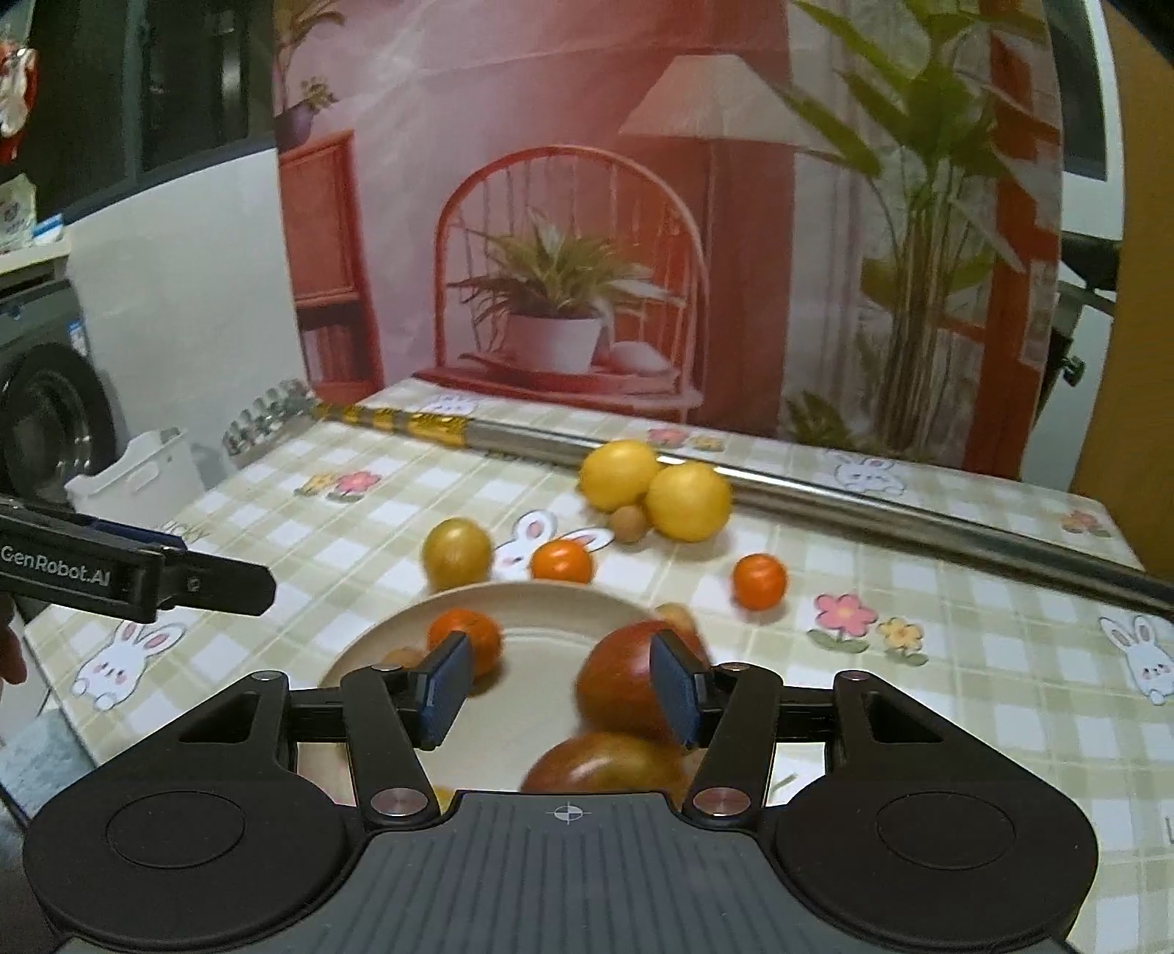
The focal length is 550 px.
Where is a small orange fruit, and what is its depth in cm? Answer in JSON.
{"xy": [760, 577], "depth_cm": 30.8}
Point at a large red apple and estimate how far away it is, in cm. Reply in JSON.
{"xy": [613, 687], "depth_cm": 21.0}
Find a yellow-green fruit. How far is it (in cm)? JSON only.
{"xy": [690, 498], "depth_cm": 35.7}
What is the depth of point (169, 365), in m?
1.173
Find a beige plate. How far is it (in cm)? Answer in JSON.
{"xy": [515, 717], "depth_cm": 25.6}
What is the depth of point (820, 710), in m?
0.082
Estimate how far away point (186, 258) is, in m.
1.061
